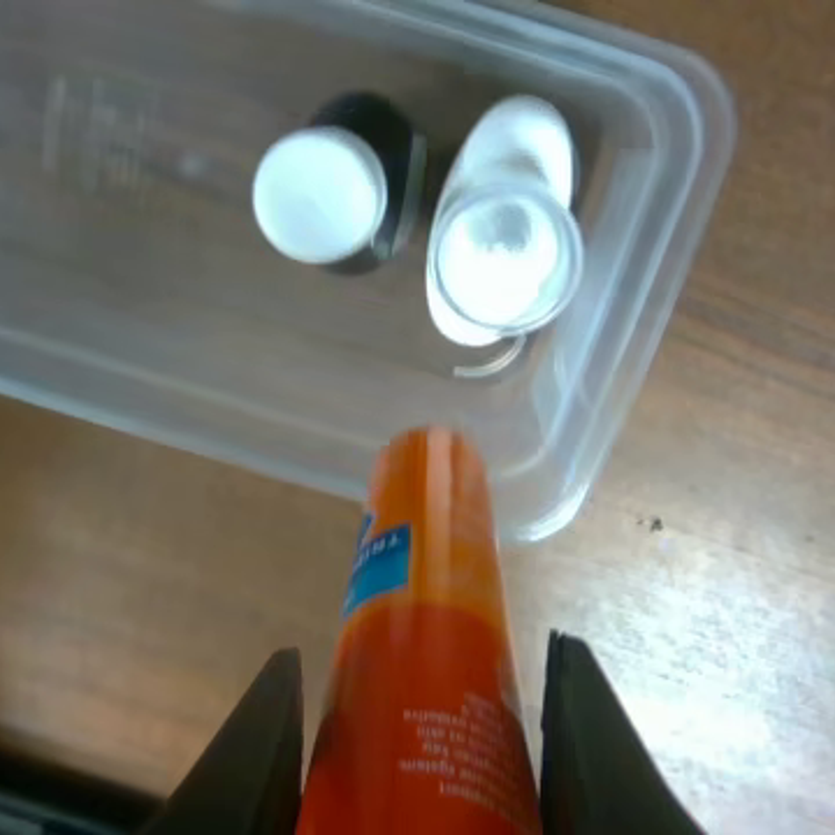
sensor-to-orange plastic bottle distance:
7.6 cm
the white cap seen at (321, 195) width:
3.1 cm
